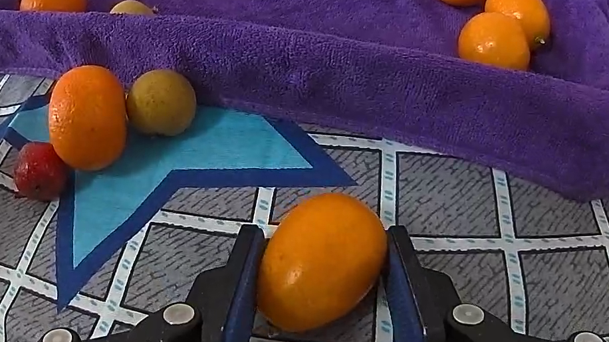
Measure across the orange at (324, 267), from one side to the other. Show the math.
Actual span: about 2.9 cm
Edge pixels: (272, 237), (367, 292)
Span in pixels = sqrt((367 - 272)^2 + (292 - 237)^2) = 110 px
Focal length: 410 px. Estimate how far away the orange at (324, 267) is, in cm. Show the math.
Depth = focal length * actual span / span in pixels = 410 * 2.9 / 110 = 10.8 cm
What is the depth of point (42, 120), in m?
0.160
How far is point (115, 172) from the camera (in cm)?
14.6
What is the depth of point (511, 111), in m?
0.130
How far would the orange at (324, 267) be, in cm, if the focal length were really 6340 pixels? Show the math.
Depth = focal length * actual span / span in pixels = 6340 * 2.9 / 110 = 167.1 cm
